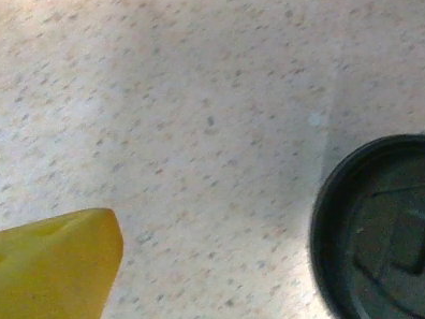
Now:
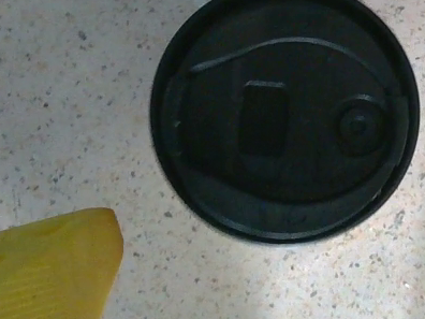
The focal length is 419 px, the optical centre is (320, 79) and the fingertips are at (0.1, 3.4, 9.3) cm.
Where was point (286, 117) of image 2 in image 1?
out of view
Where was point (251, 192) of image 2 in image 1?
[391, 300]
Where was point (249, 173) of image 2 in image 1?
[393, 283]
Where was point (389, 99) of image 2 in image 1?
out of view
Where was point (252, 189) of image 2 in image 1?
[392, 297]
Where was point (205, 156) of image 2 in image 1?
[367, 260]
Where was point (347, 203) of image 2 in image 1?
out of view
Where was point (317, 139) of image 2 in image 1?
out of view
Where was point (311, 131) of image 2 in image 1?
out of view
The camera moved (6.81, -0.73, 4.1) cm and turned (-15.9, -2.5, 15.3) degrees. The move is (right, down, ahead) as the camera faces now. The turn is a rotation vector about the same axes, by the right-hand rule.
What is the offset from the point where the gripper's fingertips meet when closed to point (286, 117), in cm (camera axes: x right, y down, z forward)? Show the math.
In image 1: out of view, so can't triangulate
Depth by eye ~ 12.5 cm
Right of the camera = (x - centre x) * depth / focal length = (286 - 320) * 12.5 / 419 = -1.0 cm
Down from the camera = (y - centre y) * depth / focal length = (117 - 79) * 12.5 / 419 = 1.1 cm
From the fingertips = (right, down, depth) - fingertips = (-1.0, 1.1, 12.5) - (0.1, 3.4, 9.3) = (-1.1, -2.3, 3.2) cm
Would the fingertips close on that exact spot? no
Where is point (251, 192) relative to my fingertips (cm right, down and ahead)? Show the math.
In image 1: (391, 300)
Lens distortion: small
Without the rotation = (391, 300) rotated by (15.9, 2.5, -15.3) degrees = (439, 144)
Disparity in x = 439 - 251 = 188 px
Pixels from centre = 439 - 320 = 119 px
Depth = (focal length * move right - pixels from centre * move ahead) / disparity = (419 * 6.81 - 119 * 4.1) / 188 = (2853.39 - 487.9) / 188 = 2365.49 / 188 = 12.6 cm
Right of the camera = (x - centre x) * depth / focal length = (251 - 320) * 12.6 / 419 = -2.1 cm
Down from the camera = (y - centre y) * depth / focal length = (192 - 79) * 12.6 / 419 = 3.4 cm
From the fingertips = (right, down, depth) - fingertips = (-2.1, 3.4, 12.6) - (0.1, 3.4, 9.3) = (-2.2, 0.0, 3.3) cm
Would the fingertips close on that exact spot? no
